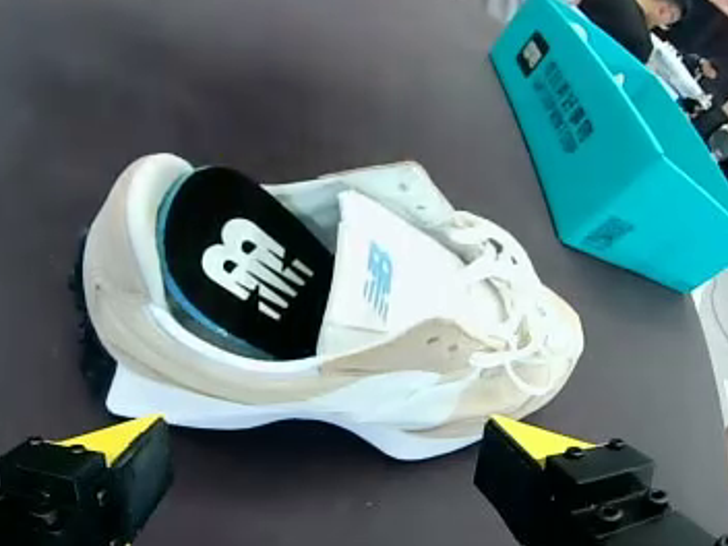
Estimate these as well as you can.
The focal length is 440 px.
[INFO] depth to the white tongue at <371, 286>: 153 mm
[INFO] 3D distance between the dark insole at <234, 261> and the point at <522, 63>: 520 mm
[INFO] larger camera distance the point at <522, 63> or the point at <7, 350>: the point at <522, 63>
